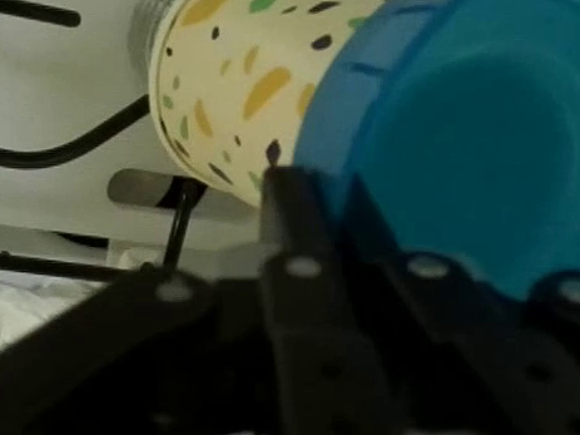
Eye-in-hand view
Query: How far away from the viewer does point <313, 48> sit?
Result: 0.232 m
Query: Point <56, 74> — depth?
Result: 0.369 m
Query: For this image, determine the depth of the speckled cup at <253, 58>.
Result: 0.246 m
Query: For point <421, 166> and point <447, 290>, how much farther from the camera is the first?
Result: 0.086 m
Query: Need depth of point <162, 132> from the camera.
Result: 0.300 m
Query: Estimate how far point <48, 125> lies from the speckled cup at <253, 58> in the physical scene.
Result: 0.158 m
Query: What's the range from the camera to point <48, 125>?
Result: 0.374 m
